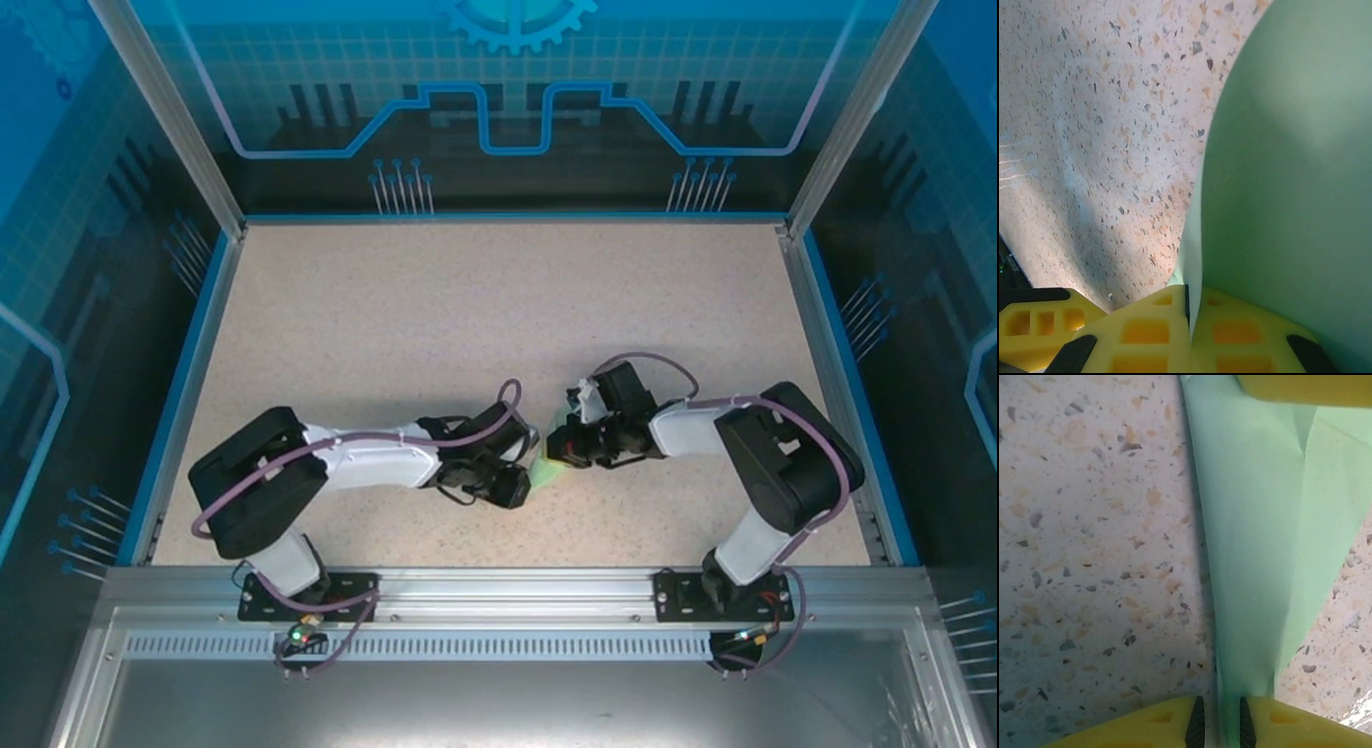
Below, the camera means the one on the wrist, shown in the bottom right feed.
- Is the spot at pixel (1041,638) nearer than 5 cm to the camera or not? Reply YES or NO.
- NO
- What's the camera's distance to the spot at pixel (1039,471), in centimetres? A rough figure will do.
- 8 cm
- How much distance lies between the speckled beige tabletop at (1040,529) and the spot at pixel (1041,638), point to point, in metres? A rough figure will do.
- 0.02 m
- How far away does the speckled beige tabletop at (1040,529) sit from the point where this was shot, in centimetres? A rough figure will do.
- 8 cm
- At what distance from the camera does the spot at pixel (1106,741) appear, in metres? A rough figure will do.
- 0.07 m
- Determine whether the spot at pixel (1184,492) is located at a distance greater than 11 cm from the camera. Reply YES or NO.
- NO
